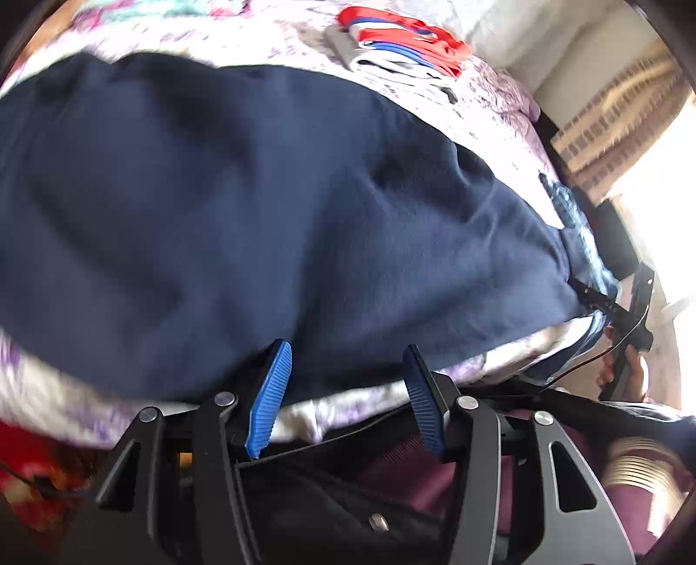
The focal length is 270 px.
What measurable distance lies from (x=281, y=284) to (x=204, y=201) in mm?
51

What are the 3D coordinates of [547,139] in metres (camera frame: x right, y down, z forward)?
(0.747, -0.540, 0.668)

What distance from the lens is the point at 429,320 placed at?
150mm

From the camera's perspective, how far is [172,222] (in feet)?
0.293

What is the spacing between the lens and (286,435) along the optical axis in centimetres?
13.7

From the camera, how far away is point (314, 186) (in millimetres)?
136

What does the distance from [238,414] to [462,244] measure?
6.95 inches

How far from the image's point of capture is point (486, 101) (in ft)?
2.055

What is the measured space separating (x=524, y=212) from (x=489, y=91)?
30.13 inches

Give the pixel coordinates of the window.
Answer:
(653,174)

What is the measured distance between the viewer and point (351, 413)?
0.474 feet

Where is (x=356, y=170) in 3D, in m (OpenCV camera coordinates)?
(0.006, -0.070, 0.153)

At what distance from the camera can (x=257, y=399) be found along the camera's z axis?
0.075 metres

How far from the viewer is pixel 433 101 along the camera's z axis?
36.0 centimetres

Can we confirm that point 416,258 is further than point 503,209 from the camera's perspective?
No

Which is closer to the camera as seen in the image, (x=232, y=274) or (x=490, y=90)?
(x=232, y=274)

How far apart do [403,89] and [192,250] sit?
411 mm

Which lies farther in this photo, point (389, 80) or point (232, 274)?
point (389, 80)
